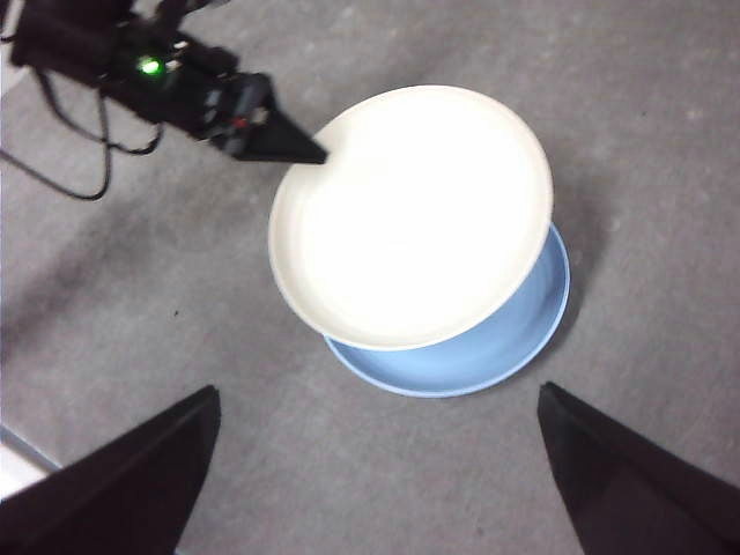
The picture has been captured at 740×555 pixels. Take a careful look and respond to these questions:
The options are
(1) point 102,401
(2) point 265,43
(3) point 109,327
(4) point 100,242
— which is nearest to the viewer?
(1) point 102,401

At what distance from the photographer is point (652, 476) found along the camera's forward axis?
0.264 feet

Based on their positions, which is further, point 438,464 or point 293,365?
point 293,365

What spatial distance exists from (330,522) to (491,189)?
255 mm

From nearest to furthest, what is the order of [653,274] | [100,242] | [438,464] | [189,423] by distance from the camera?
[189,423]
[438,464]
[653,274]
[100,242]

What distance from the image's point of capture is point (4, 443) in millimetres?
446

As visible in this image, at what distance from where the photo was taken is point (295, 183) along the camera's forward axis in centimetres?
41.0

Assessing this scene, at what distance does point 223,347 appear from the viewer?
0.445 m

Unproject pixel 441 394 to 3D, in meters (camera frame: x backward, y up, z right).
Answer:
(-0.365, -0.083, 0.043)

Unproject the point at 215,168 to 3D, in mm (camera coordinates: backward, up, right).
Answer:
(-554, 115, -173)

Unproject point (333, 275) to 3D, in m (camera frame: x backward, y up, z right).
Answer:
(-0.389, 0.000, -0.034)

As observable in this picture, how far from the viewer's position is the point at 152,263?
0.509 meters

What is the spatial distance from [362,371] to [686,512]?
12.50 inches

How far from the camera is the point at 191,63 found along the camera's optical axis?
1.097 feet

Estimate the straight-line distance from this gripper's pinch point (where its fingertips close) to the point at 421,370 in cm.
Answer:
27.2

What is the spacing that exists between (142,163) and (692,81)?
56.3 centimetres

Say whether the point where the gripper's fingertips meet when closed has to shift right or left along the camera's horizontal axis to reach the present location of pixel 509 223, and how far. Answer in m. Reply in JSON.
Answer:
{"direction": "right", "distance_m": 0.087}

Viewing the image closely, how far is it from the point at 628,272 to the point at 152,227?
1.458 ft

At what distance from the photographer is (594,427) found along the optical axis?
9.8 cm

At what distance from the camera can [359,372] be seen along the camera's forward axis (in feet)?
1.253

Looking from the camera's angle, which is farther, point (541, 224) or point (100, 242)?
point (100, 242)

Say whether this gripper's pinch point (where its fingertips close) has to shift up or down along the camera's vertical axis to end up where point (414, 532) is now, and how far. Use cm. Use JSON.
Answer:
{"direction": "down", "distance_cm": 13.8}

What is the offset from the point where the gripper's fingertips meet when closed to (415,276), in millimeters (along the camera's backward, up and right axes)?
(-252, 29, 25)

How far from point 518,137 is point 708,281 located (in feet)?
0.588

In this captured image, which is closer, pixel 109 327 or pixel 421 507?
pixel 421 507

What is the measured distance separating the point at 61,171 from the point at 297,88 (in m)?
0.292

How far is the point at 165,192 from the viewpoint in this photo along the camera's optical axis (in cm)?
55.3
